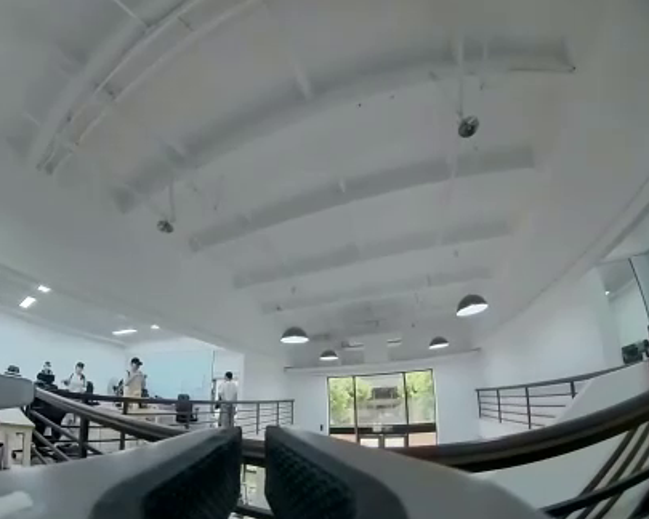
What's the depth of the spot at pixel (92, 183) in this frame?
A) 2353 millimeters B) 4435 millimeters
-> A)
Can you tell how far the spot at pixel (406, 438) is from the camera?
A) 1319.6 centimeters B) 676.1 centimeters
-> B)
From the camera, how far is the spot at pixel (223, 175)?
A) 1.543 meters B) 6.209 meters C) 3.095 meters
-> C)
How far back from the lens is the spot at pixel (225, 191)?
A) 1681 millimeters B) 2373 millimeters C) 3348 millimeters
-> C)
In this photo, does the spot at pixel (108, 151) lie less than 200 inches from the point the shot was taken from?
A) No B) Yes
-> B)
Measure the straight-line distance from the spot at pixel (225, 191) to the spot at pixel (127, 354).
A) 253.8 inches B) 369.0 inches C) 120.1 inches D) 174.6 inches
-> A)
